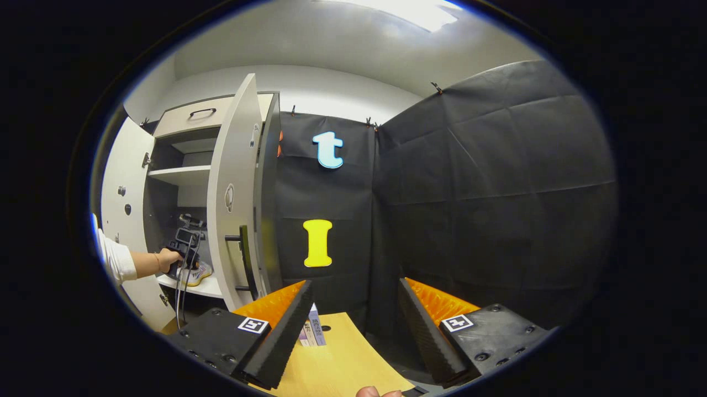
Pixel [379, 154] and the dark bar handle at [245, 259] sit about 1081 mm from each other.
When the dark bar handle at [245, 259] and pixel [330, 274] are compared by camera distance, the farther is pixel [330, 274].
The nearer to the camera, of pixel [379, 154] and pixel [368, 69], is pixel [379, 154].
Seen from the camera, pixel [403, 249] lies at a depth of 849 mm.
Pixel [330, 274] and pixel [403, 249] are 477 mm apart.
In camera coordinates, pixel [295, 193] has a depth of 965 mm.
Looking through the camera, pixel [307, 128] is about 1042 mm away.
